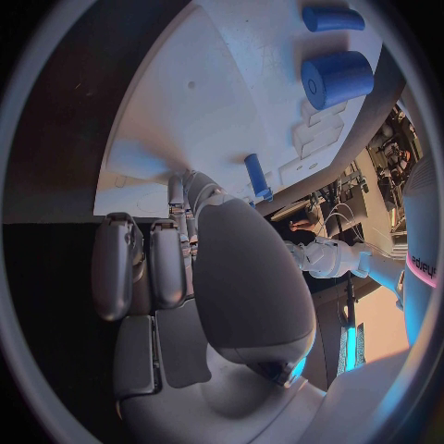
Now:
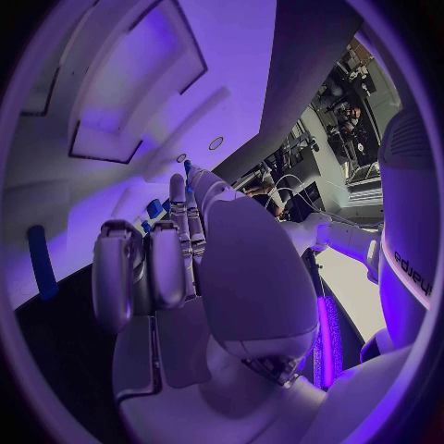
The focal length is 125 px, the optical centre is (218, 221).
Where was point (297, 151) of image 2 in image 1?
[348, 188]
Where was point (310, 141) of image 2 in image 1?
[360, 180]
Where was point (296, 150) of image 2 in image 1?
[347, 187]
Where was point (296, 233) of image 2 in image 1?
[344, 250]
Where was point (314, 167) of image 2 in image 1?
[362, 208]
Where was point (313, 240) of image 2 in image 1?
[355, 263]
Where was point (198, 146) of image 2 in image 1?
[307, 164]
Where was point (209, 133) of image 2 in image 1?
[314, 159]
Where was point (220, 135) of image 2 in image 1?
[316, 161]
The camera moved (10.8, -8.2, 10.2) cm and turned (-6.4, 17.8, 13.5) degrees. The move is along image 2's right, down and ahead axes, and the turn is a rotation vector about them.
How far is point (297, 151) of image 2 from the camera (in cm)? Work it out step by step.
Match in image 1: (348, 188)
Lens distortion: too large to triangulate
Depth by eye ~ 126.4 cm
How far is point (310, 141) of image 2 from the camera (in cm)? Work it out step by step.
Match in image 1: (360, 180)
Lens distortion: too large to triangulate
Depth by eye ~ 110.2 cm
